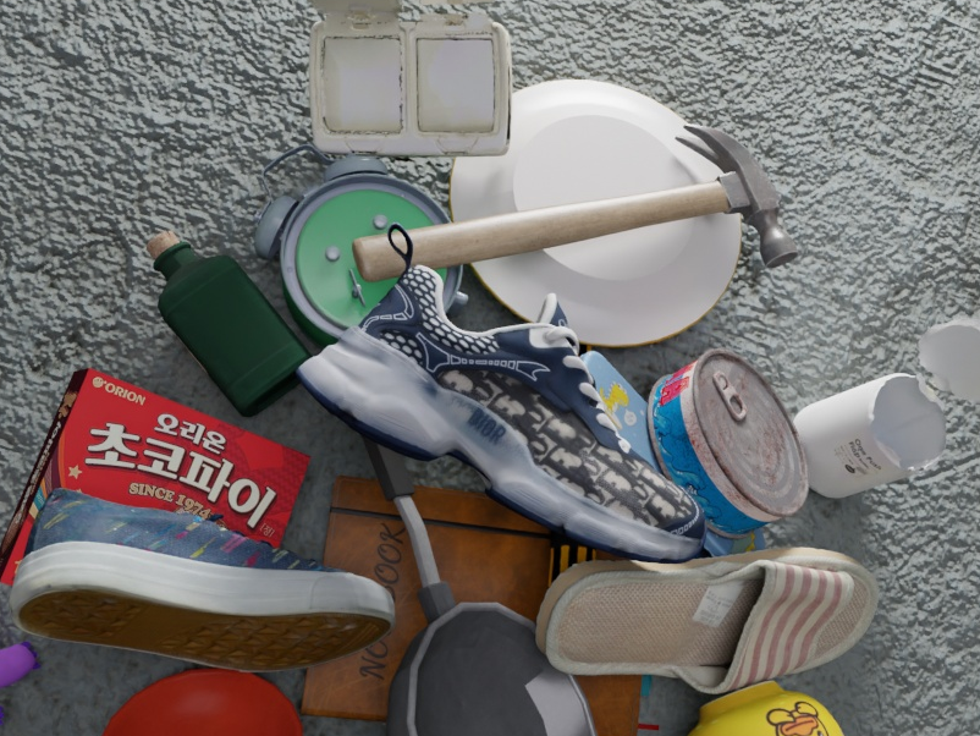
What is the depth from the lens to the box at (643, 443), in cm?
78.7
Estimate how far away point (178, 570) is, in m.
0.64
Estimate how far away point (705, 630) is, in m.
0.73
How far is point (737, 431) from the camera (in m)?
0.78
